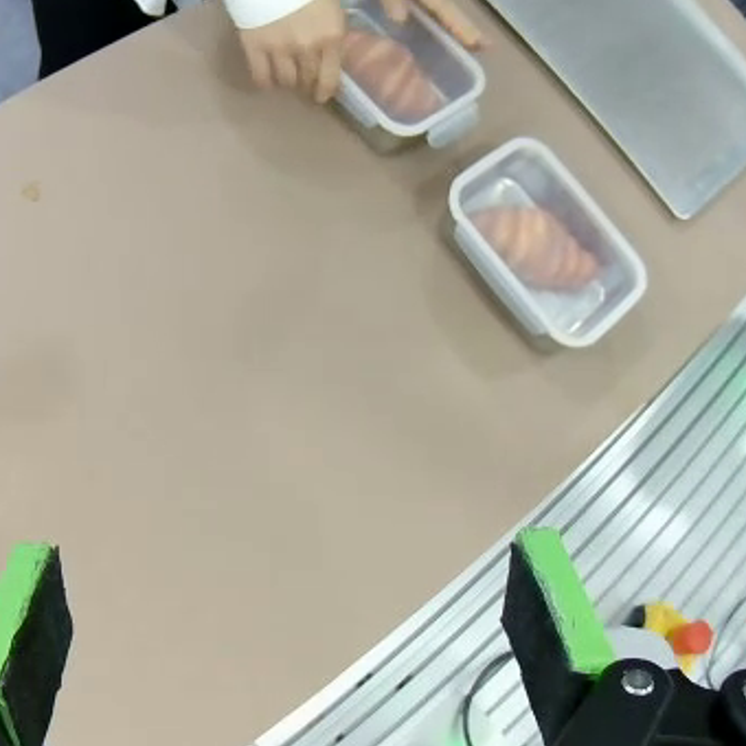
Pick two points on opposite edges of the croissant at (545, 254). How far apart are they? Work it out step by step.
Physical span ≈ 10.7 cm
Opposite edges: (500, 209), (578, 287)
Span in the image = √((578 − 500)² + (287 − 209)²) = 110 px
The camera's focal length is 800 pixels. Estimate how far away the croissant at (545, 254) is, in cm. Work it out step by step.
Depth = focal length × physical span / span in the image = 800 × 10.7 / 110 = 77.8 cm
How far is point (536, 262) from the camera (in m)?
0.733
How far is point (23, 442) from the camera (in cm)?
62.4
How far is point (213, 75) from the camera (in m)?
0.751
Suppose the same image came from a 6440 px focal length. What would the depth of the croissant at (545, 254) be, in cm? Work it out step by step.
Depth = focal length × physical span / span in the image = 6440 × 10.7 / 110 = 626.4 cm
